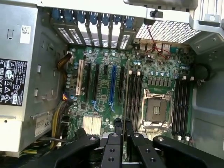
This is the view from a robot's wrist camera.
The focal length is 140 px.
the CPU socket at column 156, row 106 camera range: 34.6 centimetres
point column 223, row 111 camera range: 25.5 centimetres
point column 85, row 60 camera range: 34.3 centimetres
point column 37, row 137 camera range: 24.1 centimetres
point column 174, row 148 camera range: 9.0 centimetres
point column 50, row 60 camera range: 25.9 centimetres
